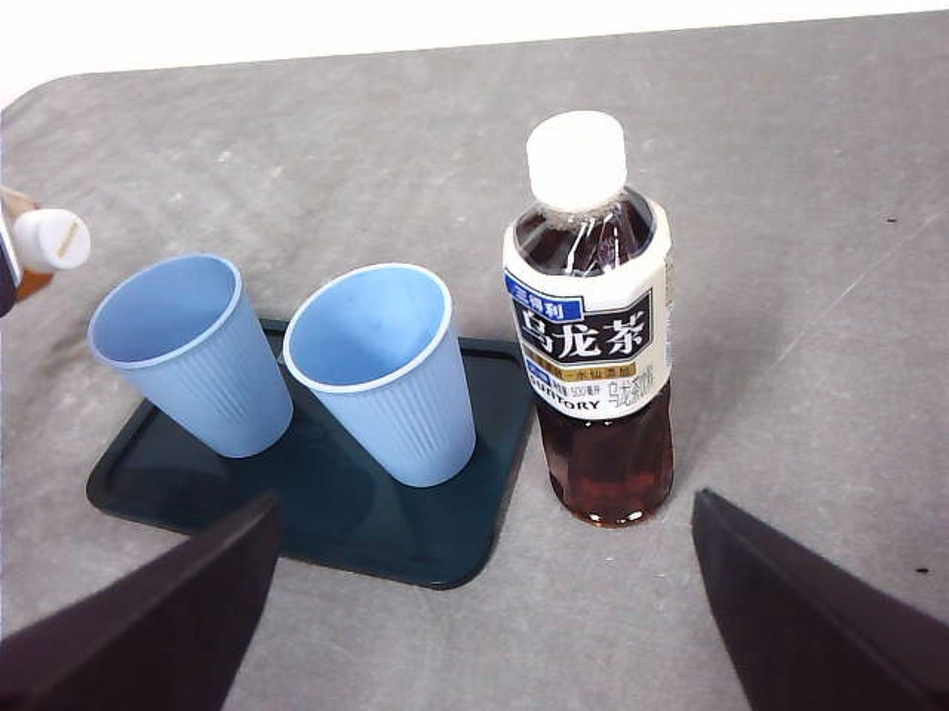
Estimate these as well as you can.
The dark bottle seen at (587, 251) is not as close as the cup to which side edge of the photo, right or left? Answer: Left
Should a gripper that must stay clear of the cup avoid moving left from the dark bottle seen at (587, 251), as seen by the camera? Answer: Yes
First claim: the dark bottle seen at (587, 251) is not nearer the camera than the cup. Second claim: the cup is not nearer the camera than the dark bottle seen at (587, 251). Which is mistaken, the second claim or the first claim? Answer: The first claim
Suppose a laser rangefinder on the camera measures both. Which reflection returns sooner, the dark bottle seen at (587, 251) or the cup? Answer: The dark bottle
